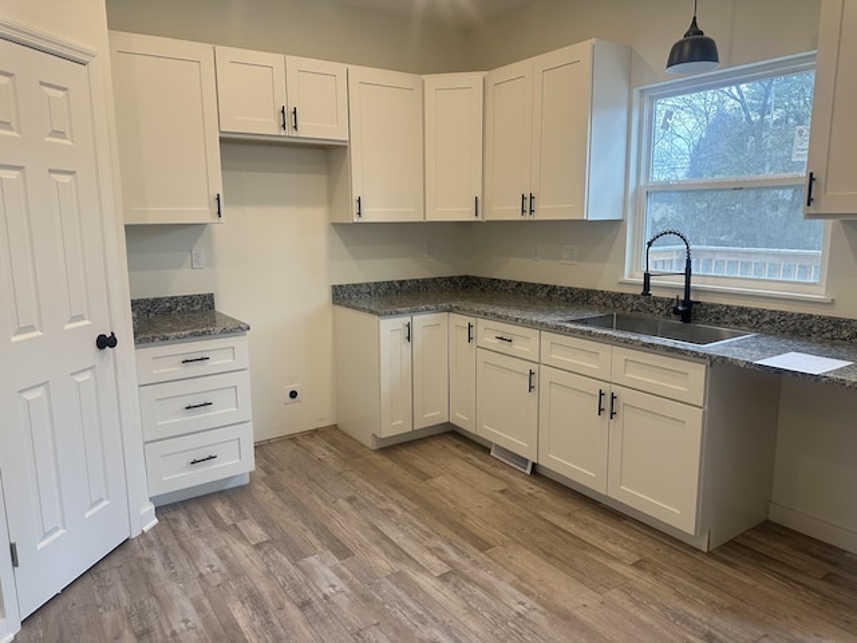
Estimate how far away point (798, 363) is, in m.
2.135
